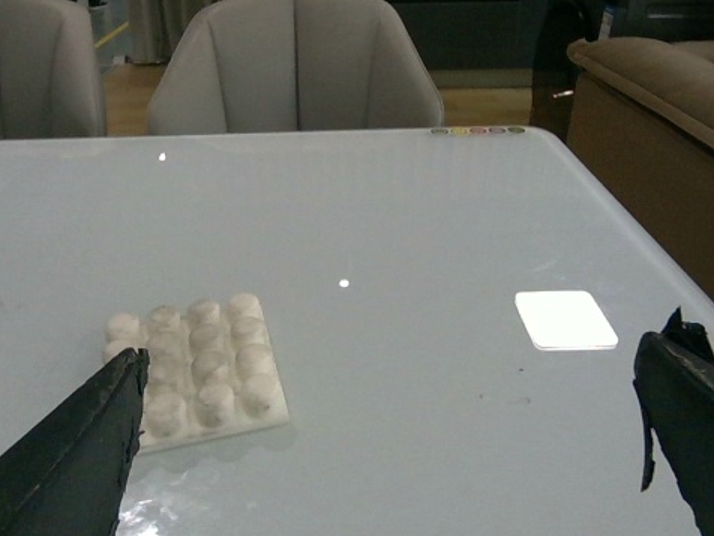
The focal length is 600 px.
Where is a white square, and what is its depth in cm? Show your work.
Pixel: (563, 320)
Opposite edges: (522, 321), (606, 321)
Span in the image = 606 − 522 = 84 px
Physical span ≈ 7.3 cm
Depth = focal length × physical span ÷ span in the image = 600 × 7.3 ÷ 84 = 52.1 cm
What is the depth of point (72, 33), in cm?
98.3
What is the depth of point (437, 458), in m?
0.397
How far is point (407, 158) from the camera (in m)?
0.803
